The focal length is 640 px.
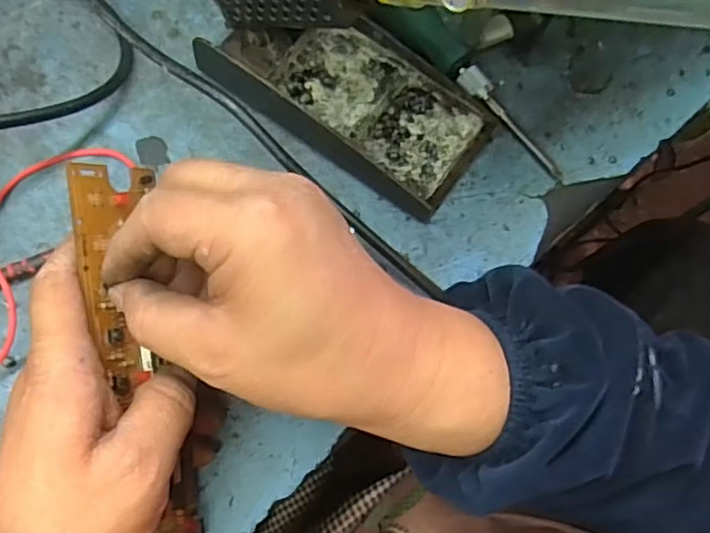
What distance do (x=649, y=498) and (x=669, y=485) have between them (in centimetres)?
1.0

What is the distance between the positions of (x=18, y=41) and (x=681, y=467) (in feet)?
1.349

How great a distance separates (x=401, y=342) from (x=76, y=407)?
12.3 centimetres

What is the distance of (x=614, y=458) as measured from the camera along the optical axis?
10.01 inches

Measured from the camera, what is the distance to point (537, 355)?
0.267 m

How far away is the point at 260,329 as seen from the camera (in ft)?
0.731

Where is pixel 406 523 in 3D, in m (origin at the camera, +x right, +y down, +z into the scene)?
(0.027, 0.140, 0.357)

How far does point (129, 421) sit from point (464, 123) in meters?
0.245

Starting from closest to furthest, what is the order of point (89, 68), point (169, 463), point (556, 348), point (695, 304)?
point (169, 463), point (556, 348), point (89, 68), point (695, 304)

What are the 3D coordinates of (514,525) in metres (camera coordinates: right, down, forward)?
(0.082, 0.137, 0.354)

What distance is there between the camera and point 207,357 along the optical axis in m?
0.232

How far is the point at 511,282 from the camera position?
291 millimetres

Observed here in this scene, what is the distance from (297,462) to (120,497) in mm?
115

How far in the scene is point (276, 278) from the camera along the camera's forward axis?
21.7 cm

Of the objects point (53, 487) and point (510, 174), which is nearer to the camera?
point (53, 487)

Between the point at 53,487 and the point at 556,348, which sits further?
the point at 556,348

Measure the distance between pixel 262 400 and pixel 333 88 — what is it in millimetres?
205

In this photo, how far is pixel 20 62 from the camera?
1.202ft

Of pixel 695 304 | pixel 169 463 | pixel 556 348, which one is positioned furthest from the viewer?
pixel 695 304

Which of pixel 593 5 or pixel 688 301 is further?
pixel 688 301

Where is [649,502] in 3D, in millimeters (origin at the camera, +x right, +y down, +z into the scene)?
(119, 97, 283)

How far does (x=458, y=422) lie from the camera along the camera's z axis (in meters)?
0.253

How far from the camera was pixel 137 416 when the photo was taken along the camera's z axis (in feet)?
0.790
